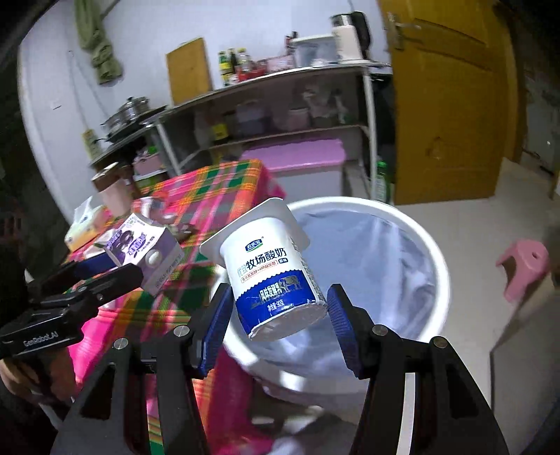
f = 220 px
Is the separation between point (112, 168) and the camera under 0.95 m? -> yes
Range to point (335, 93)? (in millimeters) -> ~926 mm
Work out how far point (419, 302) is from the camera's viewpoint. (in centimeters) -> ~18.6 cm
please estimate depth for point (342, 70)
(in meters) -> ~0.664 m
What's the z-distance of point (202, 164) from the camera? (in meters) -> ~1.316 m
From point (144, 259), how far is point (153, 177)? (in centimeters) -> ~127.2 cm
